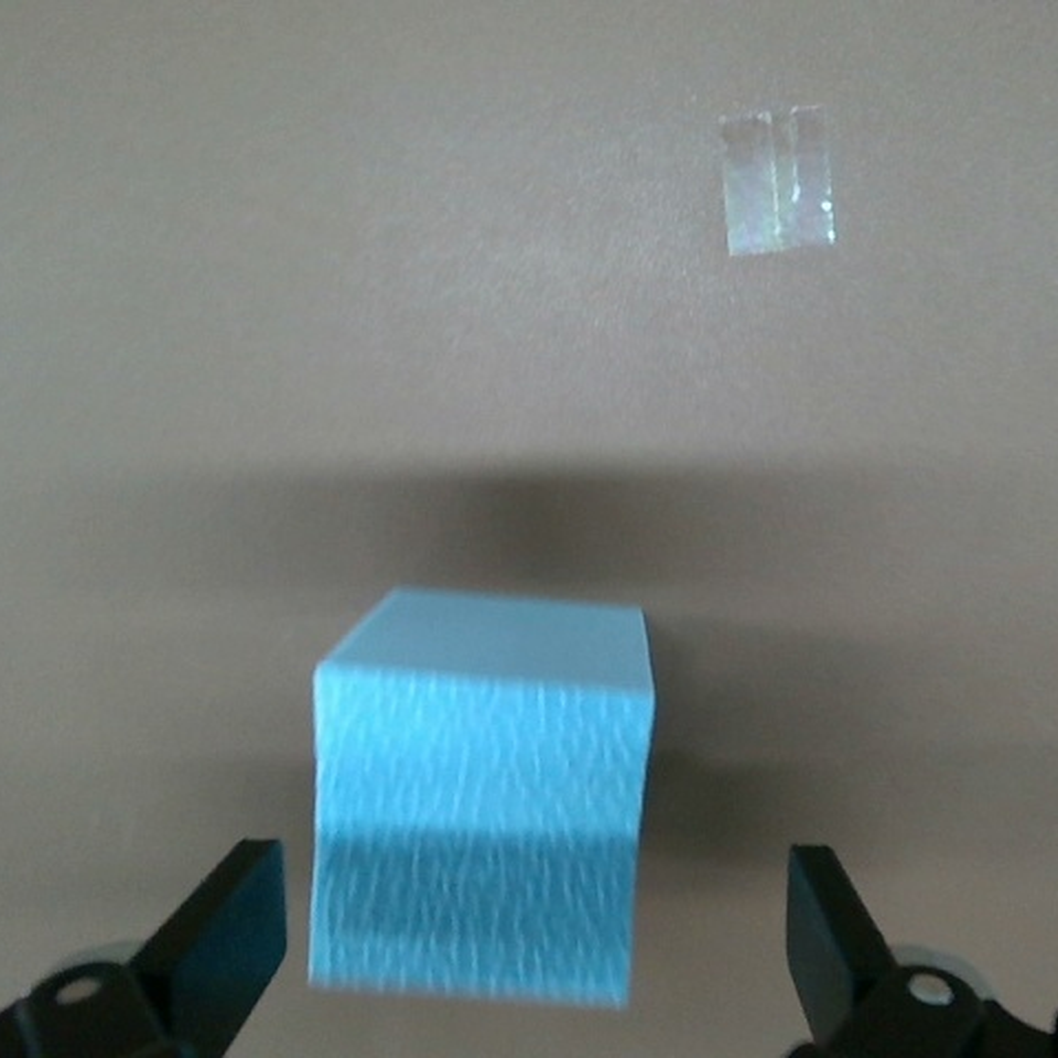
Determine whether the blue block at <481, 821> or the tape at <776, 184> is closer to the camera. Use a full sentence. Comparing the blue block at <481, 821> and the tape at <776, 184>, the smaller distance from the camera belongs to the blue block.
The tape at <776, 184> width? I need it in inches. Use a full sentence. To fit around the tape at <776, 184>, the fingers should spread 1.0 in.
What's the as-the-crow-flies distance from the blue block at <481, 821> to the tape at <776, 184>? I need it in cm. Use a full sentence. The straight-line distance between the blue block at <481, 821> and the tape at <776, 184> is 14.7 cm.
